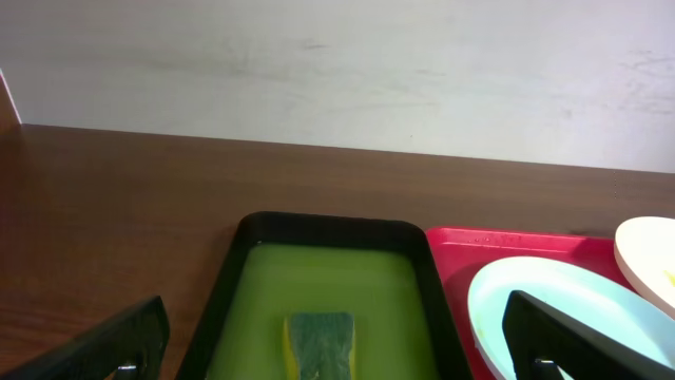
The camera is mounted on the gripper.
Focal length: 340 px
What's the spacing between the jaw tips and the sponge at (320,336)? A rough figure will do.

About 17 cm.

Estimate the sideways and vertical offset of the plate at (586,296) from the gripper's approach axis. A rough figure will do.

25 cm right and 17 cm down.

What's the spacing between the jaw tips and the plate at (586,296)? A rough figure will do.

About 35 cm.

